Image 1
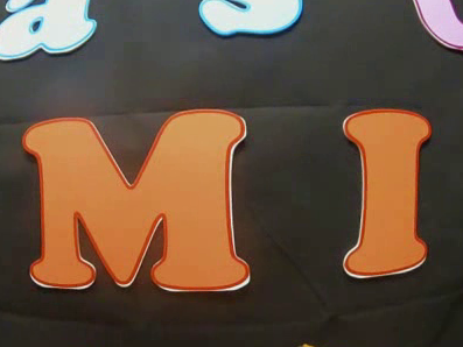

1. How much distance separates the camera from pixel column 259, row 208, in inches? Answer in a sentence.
Pixel column 259, row 208 appears at a camera distance of 21.4 in.
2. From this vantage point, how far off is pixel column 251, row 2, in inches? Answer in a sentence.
From the lens, pixel column 251, row 2 is about 22.7 in away.
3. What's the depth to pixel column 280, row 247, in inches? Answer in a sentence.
Pixel column 280, row 247 appears at a camera distance of 21.5 in.
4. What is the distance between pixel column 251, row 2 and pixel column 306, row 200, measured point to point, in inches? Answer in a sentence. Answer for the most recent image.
Going straight from pixel column 251, row 2 to pixel column 306, row 200 covers 14.9 in.
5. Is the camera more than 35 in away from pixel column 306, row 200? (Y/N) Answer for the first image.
N
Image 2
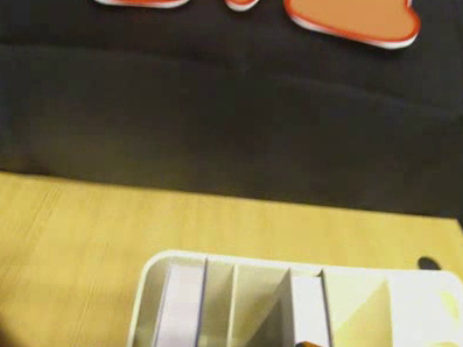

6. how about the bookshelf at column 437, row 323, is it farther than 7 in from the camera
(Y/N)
Y
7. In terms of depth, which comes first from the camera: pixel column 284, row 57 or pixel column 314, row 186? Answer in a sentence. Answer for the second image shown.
Of pixel column 284, row 57 and pixel column 314, row 186, the one in front from the camera's view is pixel column 284, row 57.
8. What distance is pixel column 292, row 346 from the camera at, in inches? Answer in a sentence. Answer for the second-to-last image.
Relative to the camera, pixel column 292, row 346 sits at a depth of 22.3 in.
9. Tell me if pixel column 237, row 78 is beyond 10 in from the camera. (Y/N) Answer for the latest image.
Y
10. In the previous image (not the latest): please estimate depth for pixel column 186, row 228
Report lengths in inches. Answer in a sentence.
The z-distance from the camera to pixel column 186, row 228 is 21.2 in.
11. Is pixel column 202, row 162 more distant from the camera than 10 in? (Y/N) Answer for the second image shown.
Y
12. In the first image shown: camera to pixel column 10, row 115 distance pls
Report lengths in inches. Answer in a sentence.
The distance between the camera and pixel column 10, row 115 comes out to 21.9 in.
